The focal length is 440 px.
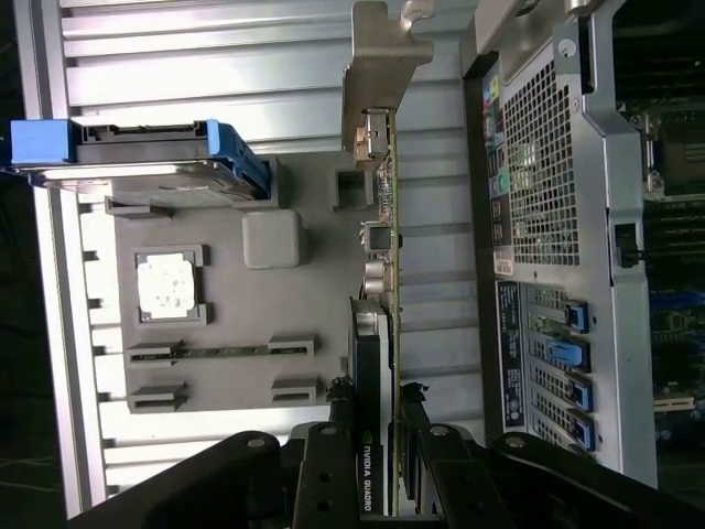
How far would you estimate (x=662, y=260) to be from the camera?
0.34m

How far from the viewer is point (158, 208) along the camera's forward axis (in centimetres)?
32.7

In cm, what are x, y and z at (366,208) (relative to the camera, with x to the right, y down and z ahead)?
(1.2, -4.9, 35.1)

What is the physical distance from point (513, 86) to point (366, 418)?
24.4cm

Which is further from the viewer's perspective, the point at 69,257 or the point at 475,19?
the point at 69,257

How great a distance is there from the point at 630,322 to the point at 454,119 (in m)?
0.22

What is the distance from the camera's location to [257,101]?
0.36 meters

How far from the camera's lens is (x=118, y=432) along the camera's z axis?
14.53 inches

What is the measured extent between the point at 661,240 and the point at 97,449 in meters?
0.50

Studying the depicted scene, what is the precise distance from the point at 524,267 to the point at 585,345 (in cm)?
8.1

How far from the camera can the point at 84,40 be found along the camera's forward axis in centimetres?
35.7

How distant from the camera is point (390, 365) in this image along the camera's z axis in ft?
0.47

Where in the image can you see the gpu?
(382, 220)

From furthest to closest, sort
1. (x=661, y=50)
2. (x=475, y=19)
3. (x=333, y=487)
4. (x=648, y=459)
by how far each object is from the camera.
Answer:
(x=661, y=50), (x=475, y=19), (x=648, y=459), (x=333, y=487)

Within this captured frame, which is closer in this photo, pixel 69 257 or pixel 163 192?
pixel 163 192

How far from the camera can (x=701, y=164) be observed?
341mm

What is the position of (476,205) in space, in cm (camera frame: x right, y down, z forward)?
(9.9, -5.1, 34.4)

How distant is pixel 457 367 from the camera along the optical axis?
0.37 m
